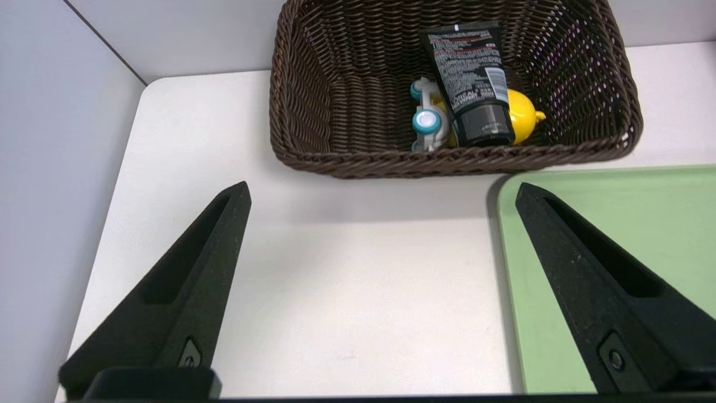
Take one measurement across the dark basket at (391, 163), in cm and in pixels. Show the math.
Physical size ≈ 30.0 cm
Edge pixels: (269, 89), (636, 89)
Apparent size = 636 − 269 = 367 px
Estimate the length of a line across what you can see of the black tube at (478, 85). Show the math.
Physical size ≈ 5.7 cm
Edge pixels: (440, 91), (507, 81)
Apparent size = √((507 − 440)² + (91 − 81)²) = 68 px
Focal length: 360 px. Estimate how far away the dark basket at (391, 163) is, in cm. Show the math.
Distance from the camera = focal length × physical size / apparent size = 360 × 30.0 / 367 = 29.4 cm
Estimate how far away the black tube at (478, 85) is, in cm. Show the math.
Distance from the camera = focal length × physical size / apparent size = 360 × 5.7 / 68 = 30.2 cm
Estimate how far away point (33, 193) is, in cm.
33.2
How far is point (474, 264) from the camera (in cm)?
34.7
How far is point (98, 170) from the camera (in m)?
0.409
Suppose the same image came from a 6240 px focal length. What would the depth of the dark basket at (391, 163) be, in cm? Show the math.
Distance from the camera = focal length × physical size / apparent size = 6240 × 30.0 / 367 = 510.1 cm
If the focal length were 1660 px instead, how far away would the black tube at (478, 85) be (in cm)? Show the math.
Distance from the camera = focal length × physical size / apparent size = 1660 × 5.7 / 68 = 139.1 cm
